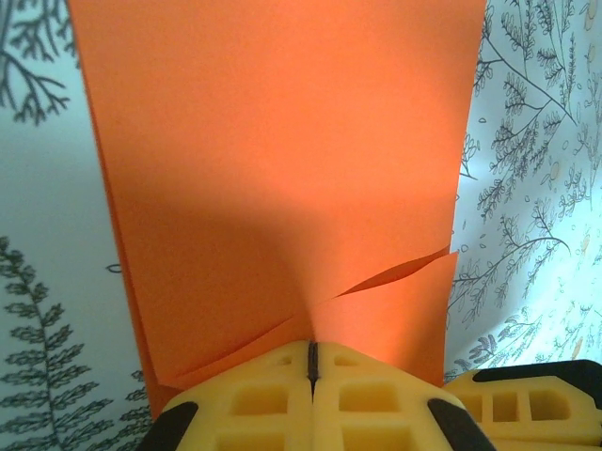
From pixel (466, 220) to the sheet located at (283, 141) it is 0.084 m.
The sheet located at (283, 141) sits 0.075 m from the camera.
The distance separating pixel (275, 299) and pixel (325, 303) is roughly 0.016 m.
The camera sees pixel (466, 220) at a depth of 0.130 m.
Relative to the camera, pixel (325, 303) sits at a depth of 0.093 m.
